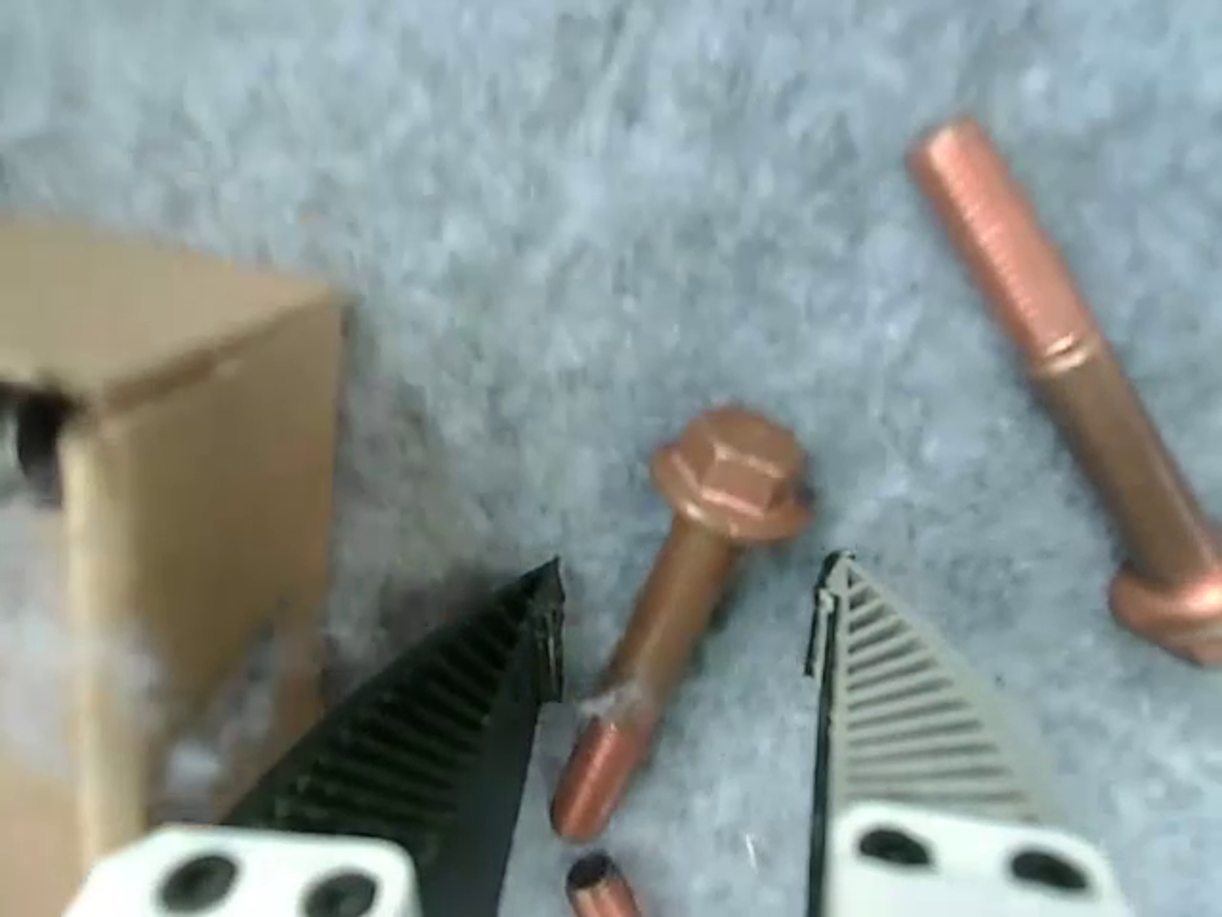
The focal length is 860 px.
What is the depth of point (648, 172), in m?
0.10
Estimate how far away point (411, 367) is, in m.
0.11
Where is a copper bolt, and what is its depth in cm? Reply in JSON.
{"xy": [1169, 583], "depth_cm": 10.7}
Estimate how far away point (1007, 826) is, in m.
0.08
